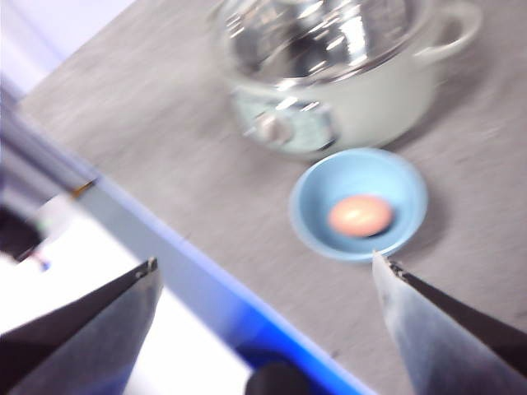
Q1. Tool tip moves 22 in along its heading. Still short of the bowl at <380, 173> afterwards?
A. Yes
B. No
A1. B.

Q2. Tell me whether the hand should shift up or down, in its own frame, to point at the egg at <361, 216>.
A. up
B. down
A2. B.

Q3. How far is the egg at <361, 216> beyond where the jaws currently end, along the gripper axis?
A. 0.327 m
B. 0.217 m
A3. B.

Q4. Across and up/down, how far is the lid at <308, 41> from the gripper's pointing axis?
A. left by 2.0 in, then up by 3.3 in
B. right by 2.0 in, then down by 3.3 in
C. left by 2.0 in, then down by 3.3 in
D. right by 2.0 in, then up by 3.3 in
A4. D.

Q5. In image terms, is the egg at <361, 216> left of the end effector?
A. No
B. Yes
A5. A.

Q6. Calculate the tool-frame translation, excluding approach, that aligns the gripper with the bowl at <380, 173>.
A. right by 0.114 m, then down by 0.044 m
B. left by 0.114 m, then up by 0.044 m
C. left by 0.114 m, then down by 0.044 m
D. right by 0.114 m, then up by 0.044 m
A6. A.

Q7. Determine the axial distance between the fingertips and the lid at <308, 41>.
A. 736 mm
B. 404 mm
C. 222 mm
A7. B.

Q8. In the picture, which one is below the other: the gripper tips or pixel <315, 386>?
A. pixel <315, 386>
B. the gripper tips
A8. A.

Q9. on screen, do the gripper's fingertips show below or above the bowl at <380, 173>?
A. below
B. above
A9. A.

